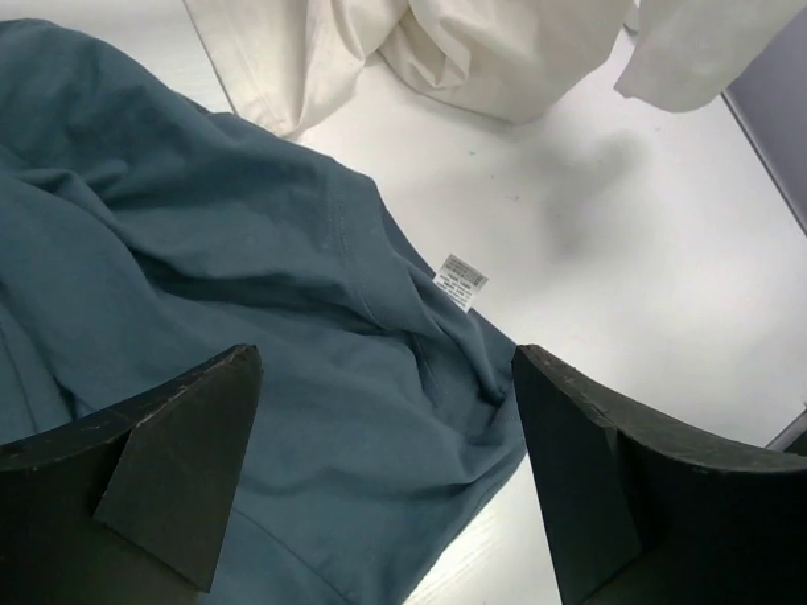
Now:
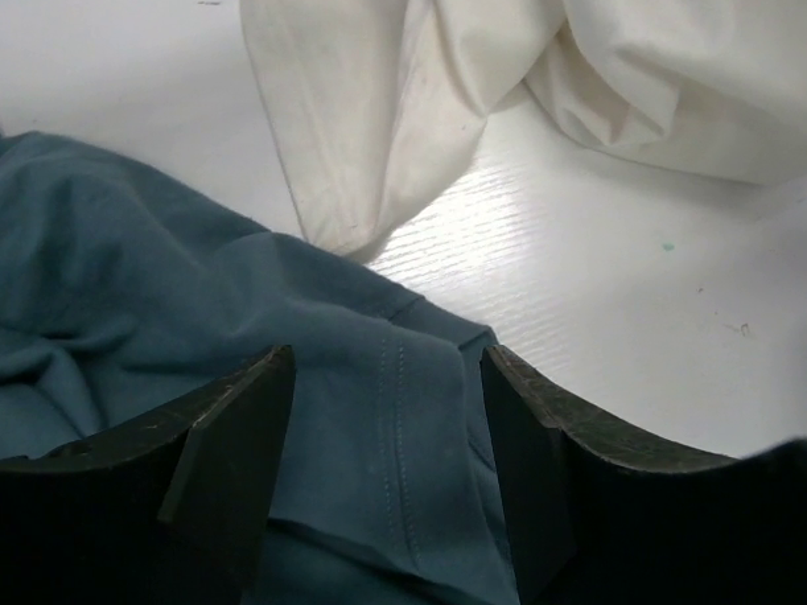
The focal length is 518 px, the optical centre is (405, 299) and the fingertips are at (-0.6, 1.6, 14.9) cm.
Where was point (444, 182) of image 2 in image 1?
[338, 103]
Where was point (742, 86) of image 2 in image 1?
[502, 49]
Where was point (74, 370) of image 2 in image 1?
[89, 189]
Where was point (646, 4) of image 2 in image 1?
out of view
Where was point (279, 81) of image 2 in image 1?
[212, 25]
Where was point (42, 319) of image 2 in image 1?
[44, 156]
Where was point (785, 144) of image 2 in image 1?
[524, 91]
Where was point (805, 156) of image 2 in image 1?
[533, 101]
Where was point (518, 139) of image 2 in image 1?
[380, 84]
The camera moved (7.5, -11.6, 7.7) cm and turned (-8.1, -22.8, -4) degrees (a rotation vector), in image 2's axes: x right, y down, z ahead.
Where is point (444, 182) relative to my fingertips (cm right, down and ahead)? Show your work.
In image 1: (338, 103)
Lens distortion: small
Corrected for the turn = (338, 103) rotated by (8.1, 22.8, 4) degrees = (569, 7)
Disparity in y = 7 - 182 = -175 px
Pixels from centre = 7 - 299 = -292 px
Depth = (focal length · move down - pixels from centre · move ahead) / disparity = (518 · (-11.6) - (-292) · 7.7) / (-175) = (-6008.8 - (-2248.4)) / (-175) = -3760.4 / (-175) = 21.5 cm
Right of the camera = (x - centre x) · depth / focal length = (444 - 405) · 21.5 / 518 = 1.6 cm
Down from the camera = (y - centre y) · depth / focal length = (182 - 299) · 21.5 / 518 = -4.9 cm
From the fingertips = (right, down, depth) - fingertips = (1.6, -4.9, 21.5) - (-0.6, 1.6, 14.9) = (2.2, -6.5, 6.6) cm
Between the fingers? no
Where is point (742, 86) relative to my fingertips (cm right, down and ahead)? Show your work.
In image 1: (502, 49)
Lens distortion: small
Corrected for the turn = (502, 49) rotated by (8.1, 22.8, 4) degrees = (798, -94)
Disparity in y = -94 - 86 = -180 px
Pixels from centre = -94 - 299 = -393 px
Depth = (focal length · move down - pixels from centre · move ahead) / disparity = (518 · (-11.6) - (-393) · 7.7) / (-180) = (-6008.8 - (-3026.1)) / (-180) = -2982.7 / (-180) = 16.6 cm
Right of the camera ≈ 11.0 cm
Down from the camera ≈ -6.9 cm
From the fingertips = (right, down, depth) - fingertips = (11.0, -6.9, 16.6) - (-0.6, 1.6, 14.9) = (11.6, -8.5, 1.7) cm
Between the fingers? no
